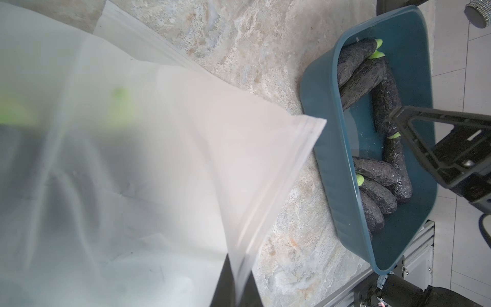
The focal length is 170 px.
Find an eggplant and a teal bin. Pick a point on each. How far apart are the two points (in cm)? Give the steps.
Eggplant: at (377, 170), depth ≈ 31.4 cm
Teal bin: at (362, 145), depth ≈ 33.8 cm
Difference in the image plane ≈ 4.5 cm
Depth difference = 33.8 - 31.4 = 2.4 cm
Distance = √(difference in the image plane² + depth difference²) = √(4.5² + 2.4²) = 5.1 cm
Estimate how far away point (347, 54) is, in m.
0.270
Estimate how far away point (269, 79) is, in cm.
23.2
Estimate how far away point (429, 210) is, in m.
0.333
